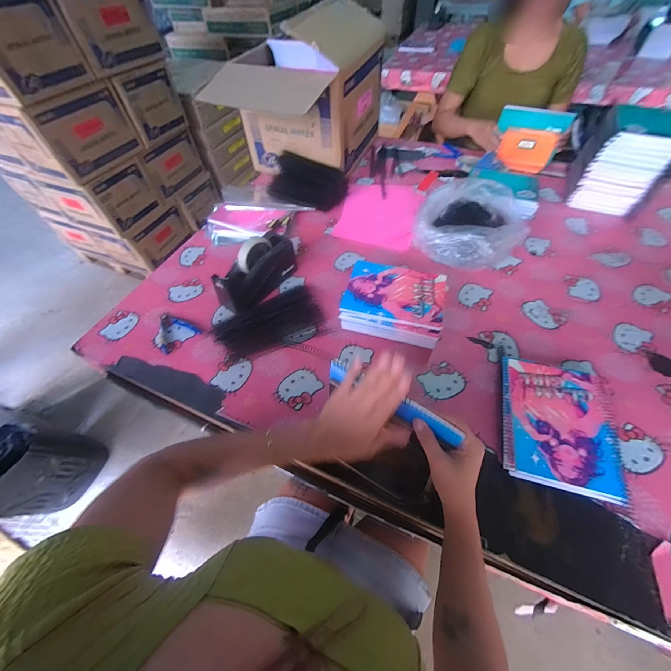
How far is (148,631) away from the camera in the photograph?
0.623 feet

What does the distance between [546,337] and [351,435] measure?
50.3cm

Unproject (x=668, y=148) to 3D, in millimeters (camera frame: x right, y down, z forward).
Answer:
(820, -459, 709)

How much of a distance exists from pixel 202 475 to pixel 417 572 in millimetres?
469

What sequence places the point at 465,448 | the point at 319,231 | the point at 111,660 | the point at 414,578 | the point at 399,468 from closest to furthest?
the point at 111,660 → the point at 465,448 → the point at 399,468 → the point at 414,578 → the point at 319,231

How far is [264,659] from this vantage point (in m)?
0.20

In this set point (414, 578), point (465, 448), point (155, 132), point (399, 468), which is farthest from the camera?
point (155, 132)

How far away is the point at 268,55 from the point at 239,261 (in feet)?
2.65

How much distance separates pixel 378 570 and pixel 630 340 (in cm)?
68.5

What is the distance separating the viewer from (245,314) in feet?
2.10

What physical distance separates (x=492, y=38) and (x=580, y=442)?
51.16 inches

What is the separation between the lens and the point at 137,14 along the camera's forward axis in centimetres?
138.4

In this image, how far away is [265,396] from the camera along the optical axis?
0.56 m

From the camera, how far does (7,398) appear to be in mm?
1555

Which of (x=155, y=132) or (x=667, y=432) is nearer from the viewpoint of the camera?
(x=667, y=432)

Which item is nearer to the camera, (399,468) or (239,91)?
(399,468)

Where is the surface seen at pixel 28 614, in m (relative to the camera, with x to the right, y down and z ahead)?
(-0.178, 0.162, 0.168)

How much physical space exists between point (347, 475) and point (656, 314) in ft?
2.51

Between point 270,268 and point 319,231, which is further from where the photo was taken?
point 319,231

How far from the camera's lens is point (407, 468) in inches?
18.53

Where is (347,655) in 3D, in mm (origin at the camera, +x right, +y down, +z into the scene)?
(9, 245, 221)

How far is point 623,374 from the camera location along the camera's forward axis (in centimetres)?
55.6

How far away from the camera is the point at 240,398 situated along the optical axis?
55.9cm
